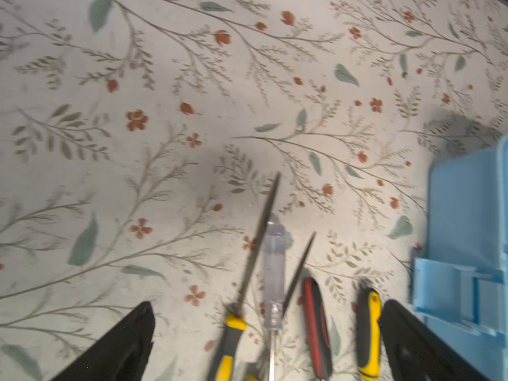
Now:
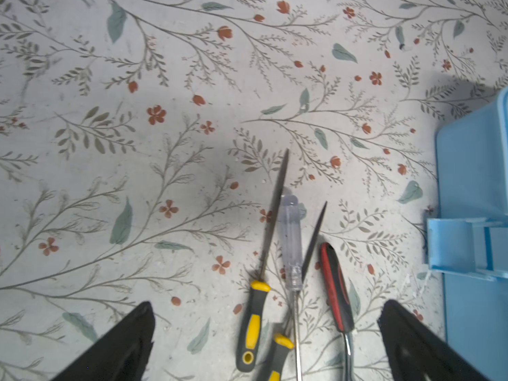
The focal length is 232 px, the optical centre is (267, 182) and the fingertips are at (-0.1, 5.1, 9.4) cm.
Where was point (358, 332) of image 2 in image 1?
[336, 374]
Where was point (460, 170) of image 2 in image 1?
[453, 212]
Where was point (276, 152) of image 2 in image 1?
[267, 174]
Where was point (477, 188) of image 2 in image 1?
[468, 234]
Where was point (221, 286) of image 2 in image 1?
[192, 320]
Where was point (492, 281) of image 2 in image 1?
[477, 336]
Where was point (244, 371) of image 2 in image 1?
out of view
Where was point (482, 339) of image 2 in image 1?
out of view
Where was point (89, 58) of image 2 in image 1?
[63, 47]
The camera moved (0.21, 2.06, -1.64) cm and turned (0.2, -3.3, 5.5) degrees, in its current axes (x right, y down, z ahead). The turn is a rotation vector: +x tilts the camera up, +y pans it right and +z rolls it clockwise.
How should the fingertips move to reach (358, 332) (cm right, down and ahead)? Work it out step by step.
Same point in image 1: (336, 374)
Lens distortion: small
Corrected for the turn = (336, 374) rotated by (-0.2, 3.3, -5.5) degrees = (370, 371)
Disparity in y = 371 - 332 = 39 px
Pixels from centre = 371 - 182 = 189 px
Depth = (focal length * move down - pixels from centre * move ahead) / disparity = (232 * 2.06 - 189 * (-1.64)) / 39 = (477.92 - (-309.96)) / 39 = 787.88 / 39 = 20.2 cm
Right of the camera ~ 7.9 cm
Down from the camera ~ 12.3 cm
From the fingertips = (right, down, depth) - fingertips = (7.9, 12.3, 20.2) - (-0.1, 5.1, 9.4) = (8.0, 7.2, 10.8) cm
Is that point where the fingertips would close? no
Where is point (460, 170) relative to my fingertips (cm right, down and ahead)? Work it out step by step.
Same point in image 1: (453, 212)
Lens distortion: small, but non-square pixels can throw off triangulation
Depth ~ 22.6 cm
Right of the camera = (x - centre x) * depth / focal length = (460 - 267) * 22.6 / 232 = 18.8 cm
Down from the camera = (y - centre y) * depth / focal length = (170 - 182) * 22.6 / 232 = -1.2 cm
From the fingertips = (right, down, depth) - fingertips = (18.8, -1.2, 22.6) - (-0.1, 5.1, 9.4) = (18.9, -6.3, 13.2) cm
Is that point where the fingertips would close? no
